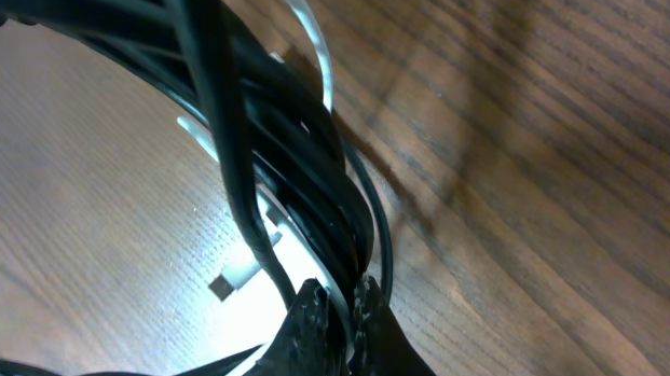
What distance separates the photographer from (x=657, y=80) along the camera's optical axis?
0.120 metres

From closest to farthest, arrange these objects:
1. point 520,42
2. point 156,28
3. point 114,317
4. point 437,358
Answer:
point 156,28
point 520,42
point 437,358
point 114,317

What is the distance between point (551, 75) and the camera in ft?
0.424

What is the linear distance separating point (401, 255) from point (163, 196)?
0.130m

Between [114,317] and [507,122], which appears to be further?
[114,317]

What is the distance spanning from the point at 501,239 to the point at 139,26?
5.46 inches

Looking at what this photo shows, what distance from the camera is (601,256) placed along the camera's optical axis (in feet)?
0.431

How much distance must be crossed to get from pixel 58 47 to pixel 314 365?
23.5cm

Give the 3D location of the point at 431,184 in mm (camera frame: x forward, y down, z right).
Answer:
(147, -1, 40)

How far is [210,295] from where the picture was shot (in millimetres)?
188

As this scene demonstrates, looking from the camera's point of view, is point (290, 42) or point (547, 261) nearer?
point (547, 261)

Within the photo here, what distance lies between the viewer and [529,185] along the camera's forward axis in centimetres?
13.6

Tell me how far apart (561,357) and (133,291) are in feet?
0.720

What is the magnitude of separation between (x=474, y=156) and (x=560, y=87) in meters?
0.039

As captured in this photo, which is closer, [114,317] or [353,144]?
[353,144]

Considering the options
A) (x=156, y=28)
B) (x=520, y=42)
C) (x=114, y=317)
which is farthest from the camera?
(x=114, y=317)

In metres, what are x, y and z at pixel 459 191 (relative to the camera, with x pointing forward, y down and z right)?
(0.144, 0.001, 0.051)

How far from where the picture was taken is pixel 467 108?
13.9 cm

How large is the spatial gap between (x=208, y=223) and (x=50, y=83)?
0.132 metres

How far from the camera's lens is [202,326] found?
7.56 inches

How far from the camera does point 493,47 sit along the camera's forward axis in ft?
0.439

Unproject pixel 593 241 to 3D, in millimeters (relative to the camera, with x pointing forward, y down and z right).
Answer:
(132, 20, 98)

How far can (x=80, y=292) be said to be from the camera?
218mm
